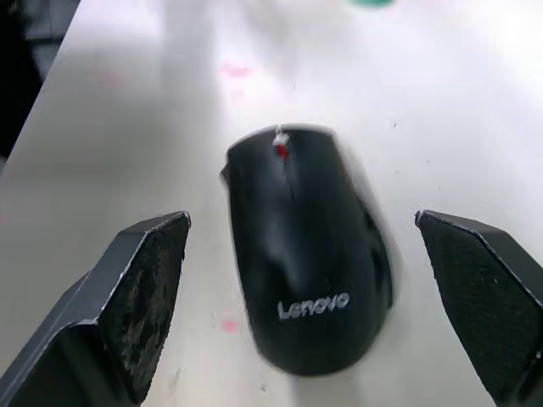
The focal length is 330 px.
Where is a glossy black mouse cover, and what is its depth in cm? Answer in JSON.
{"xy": [314, 269], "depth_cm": 13.0}
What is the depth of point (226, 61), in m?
0.258
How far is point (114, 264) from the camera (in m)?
0.063
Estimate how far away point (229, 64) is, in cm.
25.6
